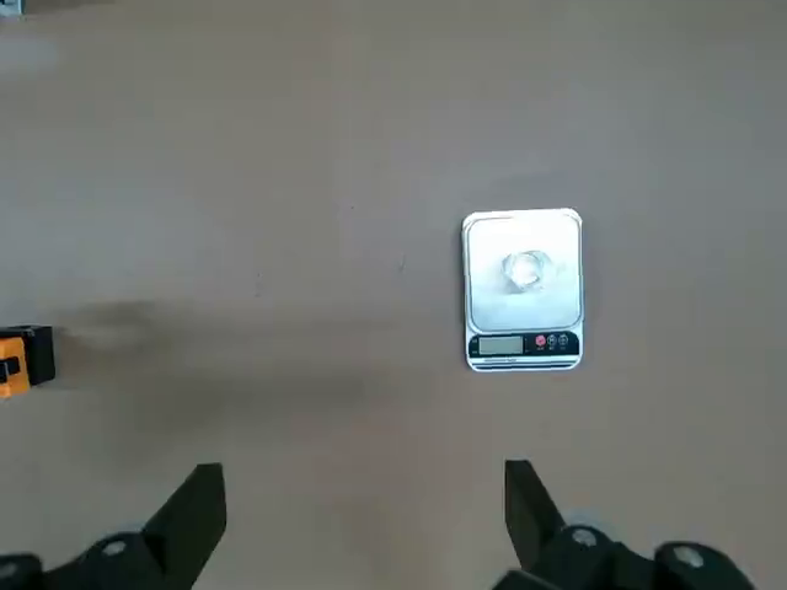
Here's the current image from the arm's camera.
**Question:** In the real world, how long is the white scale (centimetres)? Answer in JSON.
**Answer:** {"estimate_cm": 20.0}

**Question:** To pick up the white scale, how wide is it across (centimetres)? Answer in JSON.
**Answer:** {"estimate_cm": 14.3}

